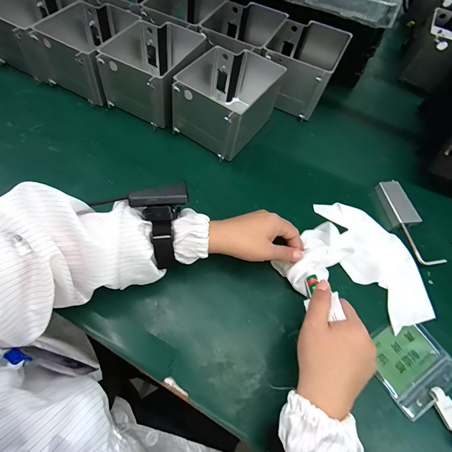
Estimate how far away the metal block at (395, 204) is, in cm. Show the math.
Edges: (380, 181), (406, 225)
Real size ≈ 8.3 cm
Size in pixels = sqrt((406 - 380)^2 + (225 - 181)^2) = 51 px
Focal length ≈ 290 px
Distance = focal length * real size / size in pixels = 290 * 8.3 / 51 = 47.2 cm
